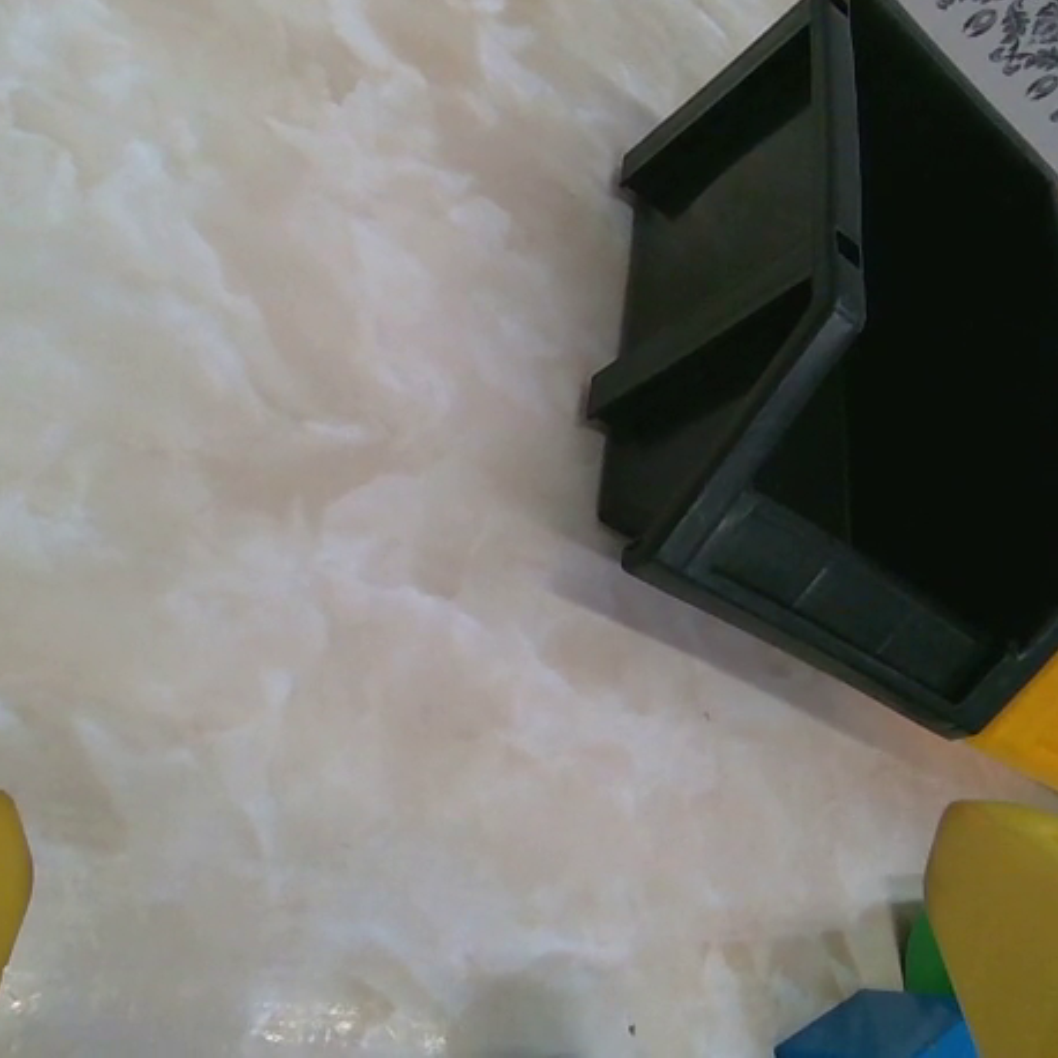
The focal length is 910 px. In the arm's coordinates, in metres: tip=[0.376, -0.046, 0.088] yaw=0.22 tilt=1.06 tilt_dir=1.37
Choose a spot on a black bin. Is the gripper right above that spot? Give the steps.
Black bin: at (950, 435)
Where the gripper would land: (209, 887)
Gap right in the image ≈ 0.193 m
Gap up in the image ≈ 0.132 m
Image right, in the arm's axes = (cos(yaw), sin(yaw)) = (cos(0.22), sin(0.22)) = (0.976, 0.218)
Image up, in the arm's axes = (-sin(yaw), cos(yaw)) = (-0.218, 0.976)
Move = gap right · image right + gap up · image up = 0.193 · (0.976, 0.218) + 0.132 · (-0.218, 0.976) = (0.160, 0.171) m
Goal = tip + move = (0.376, -0.046) + (0.160, 0.171) = (0.536, 0.125) m
Distance to move = √(0.160² + 0.171²) = 0.234 m
Lined up (within 0.02 m)? 0.234 ≥ 0.02, so no
